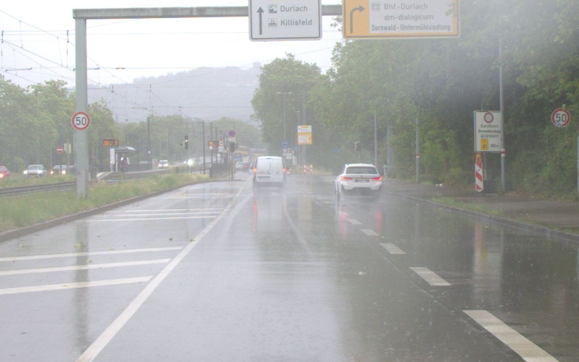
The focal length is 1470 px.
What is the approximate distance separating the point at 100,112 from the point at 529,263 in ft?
46.7

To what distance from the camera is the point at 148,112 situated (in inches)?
1815

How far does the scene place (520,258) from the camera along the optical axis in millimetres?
45632

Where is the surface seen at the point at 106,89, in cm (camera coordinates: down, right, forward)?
(-282, -572, 4603)

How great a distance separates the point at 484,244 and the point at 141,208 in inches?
630

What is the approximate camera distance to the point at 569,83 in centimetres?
5071

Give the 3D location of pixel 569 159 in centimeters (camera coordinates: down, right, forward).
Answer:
(-72, 939, 4939)

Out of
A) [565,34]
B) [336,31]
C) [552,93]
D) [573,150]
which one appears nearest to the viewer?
[565,34]

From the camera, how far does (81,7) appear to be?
45539mm

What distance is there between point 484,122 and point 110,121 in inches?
656

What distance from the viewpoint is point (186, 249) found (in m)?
46.2

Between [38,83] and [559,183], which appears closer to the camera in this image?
[38,83]

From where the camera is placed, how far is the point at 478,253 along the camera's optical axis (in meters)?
45.9

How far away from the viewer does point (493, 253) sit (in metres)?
56.8

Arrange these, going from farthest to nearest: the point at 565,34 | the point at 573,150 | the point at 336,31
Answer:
the point at 573,150 → the point at 336,31 → the point at 565,34

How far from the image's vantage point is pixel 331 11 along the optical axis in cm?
4582

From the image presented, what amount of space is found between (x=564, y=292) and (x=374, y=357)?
6309 mm

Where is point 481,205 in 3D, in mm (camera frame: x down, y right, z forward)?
(720, 5665, 43275)

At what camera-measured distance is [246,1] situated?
150 feet

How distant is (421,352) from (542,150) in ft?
43.9

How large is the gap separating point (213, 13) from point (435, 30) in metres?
6.95

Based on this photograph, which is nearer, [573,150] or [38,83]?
[38,83]

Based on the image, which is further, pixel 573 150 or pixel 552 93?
pixel 552 93
